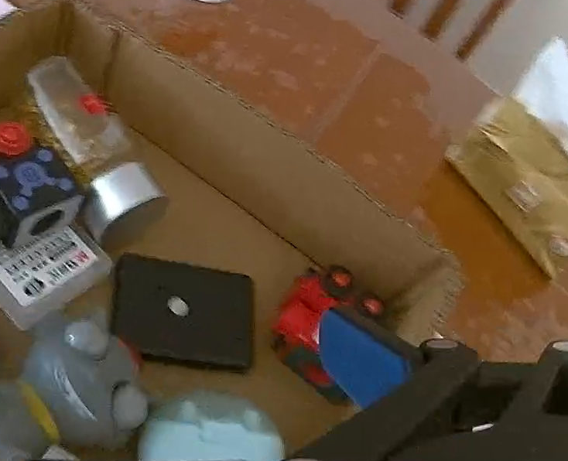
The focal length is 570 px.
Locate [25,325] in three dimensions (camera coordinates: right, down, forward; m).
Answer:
(-0.106, 0.042, 0.223)

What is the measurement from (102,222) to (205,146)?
8.2cm

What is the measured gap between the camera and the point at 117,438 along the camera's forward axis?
200mm

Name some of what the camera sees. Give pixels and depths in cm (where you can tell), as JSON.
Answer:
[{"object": "shallow brown cardboard box", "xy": [217, 98], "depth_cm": 28.0}, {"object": "small red toy car", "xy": [318, 309]}, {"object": "pale blue rounded case", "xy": [210, 431], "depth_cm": 21.5}]

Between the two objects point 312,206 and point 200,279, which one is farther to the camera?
point 312,206

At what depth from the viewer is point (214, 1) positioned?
434 millimetres

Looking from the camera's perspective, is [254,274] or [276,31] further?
[276,31]

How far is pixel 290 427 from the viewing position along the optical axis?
262mm

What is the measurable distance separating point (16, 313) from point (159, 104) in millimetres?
135

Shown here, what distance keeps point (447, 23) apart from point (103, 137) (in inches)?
39.53

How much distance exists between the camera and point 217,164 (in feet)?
1.002

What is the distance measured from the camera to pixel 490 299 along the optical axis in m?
0.388

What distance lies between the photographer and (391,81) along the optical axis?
0.475 metres

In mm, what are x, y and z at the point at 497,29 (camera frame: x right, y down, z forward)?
(470, -397, 1106)

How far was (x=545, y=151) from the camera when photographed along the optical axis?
0.406 metres

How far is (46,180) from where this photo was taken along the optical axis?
226mm

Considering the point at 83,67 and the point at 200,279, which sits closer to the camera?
the point at 200,279

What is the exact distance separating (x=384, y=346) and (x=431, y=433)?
3.5 centimetres
